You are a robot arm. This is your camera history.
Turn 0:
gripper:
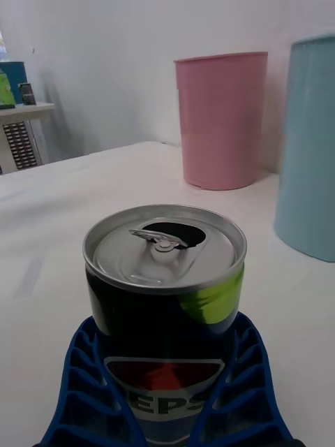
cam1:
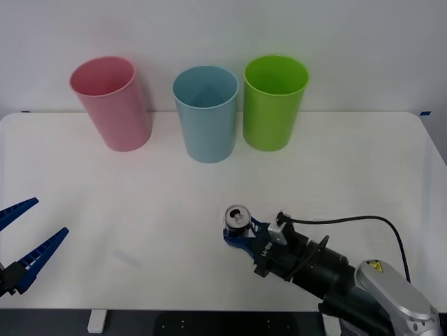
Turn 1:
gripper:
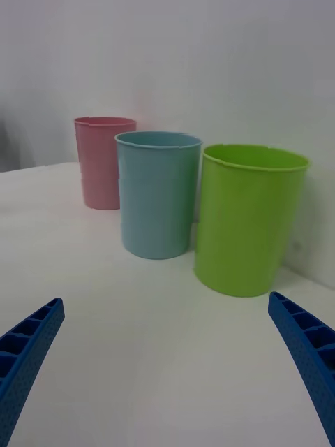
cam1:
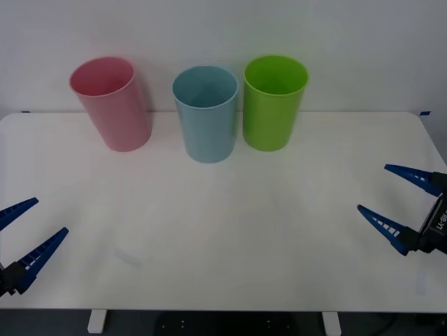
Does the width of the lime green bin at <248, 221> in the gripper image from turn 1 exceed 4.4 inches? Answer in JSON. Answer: {"result": true}
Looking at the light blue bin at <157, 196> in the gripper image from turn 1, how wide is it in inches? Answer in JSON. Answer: {"result_in": 5.8}
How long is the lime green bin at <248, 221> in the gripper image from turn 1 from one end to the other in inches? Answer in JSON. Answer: {"result_in": 10.5}
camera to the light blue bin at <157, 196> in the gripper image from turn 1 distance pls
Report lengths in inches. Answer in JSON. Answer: {"result_in": 19.2}
